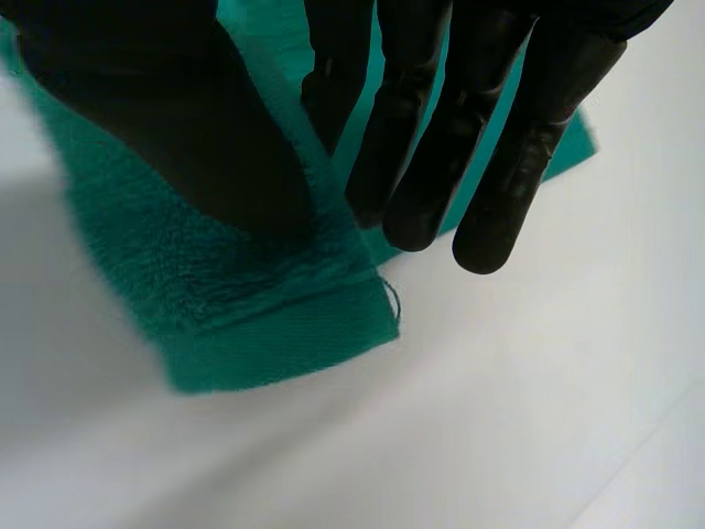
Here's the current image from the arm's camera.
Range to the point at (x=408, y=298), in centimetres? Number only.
21.1
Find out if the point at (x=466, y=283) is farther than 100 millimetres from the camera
Yep
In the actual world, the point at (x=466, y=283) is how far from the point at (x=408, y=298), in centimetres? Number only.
3.6
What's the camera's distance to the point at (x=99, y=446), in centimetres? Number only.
15.7
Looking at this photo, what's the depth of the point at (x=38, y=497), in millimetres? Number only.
150
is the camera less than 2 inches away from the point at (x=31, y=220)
Nope
